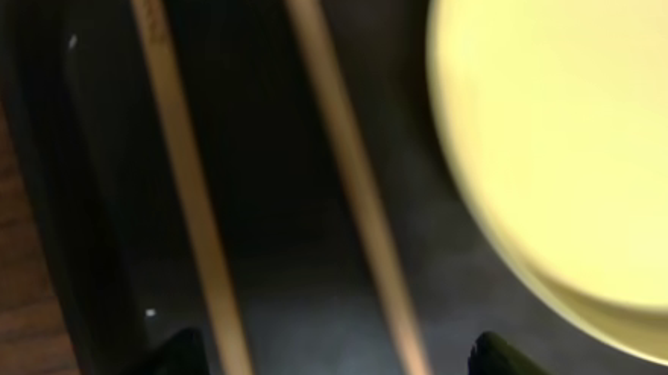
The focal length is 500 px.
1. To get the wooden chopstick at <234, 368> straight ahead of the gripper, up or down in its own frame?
Down
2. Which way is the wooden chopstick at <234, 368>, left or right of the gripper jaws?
Left
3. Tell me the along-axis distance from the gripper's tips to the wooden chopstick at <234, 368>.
About 3.4 centimeters
